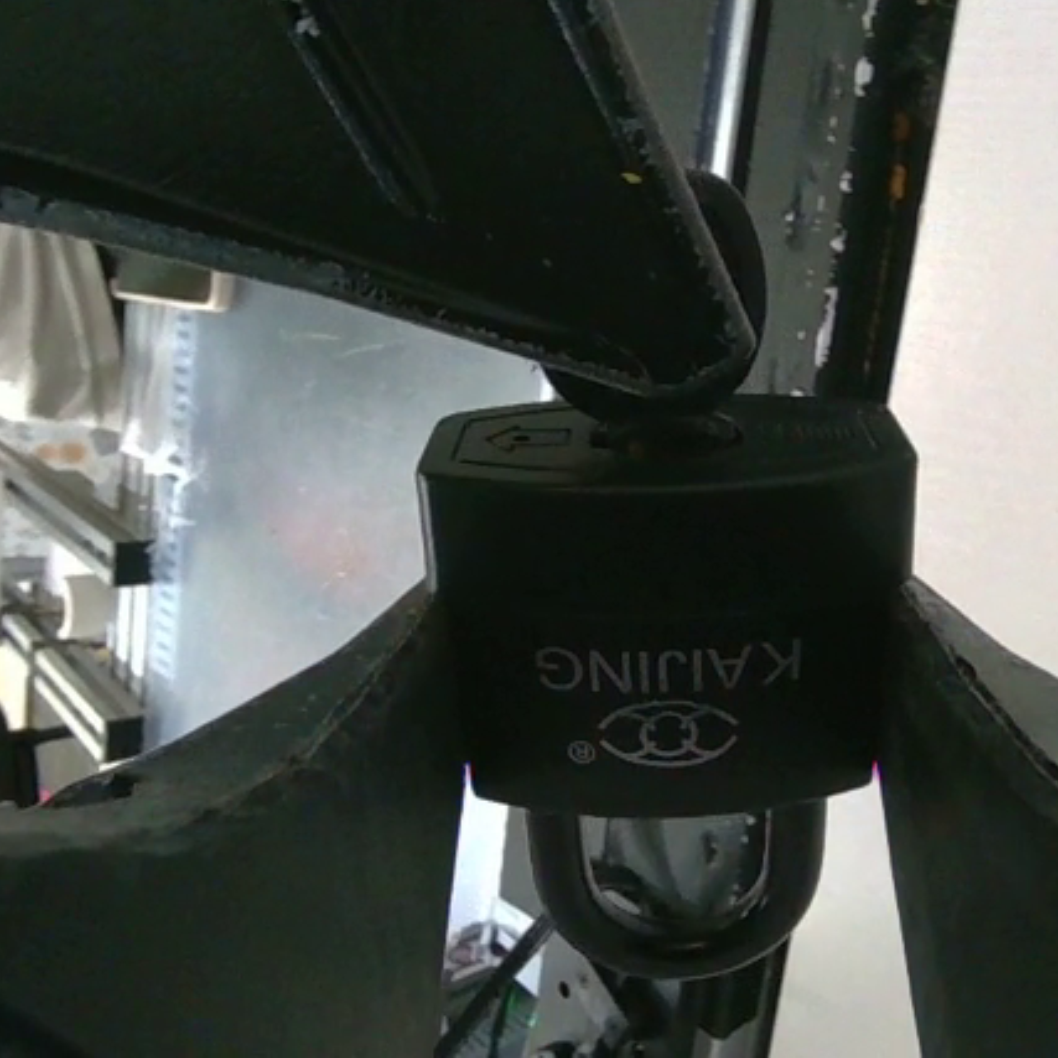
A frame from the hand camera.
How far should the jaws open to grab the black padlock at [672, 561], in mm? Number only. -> 52
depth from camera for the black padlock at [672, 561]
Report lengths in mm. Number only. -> 115
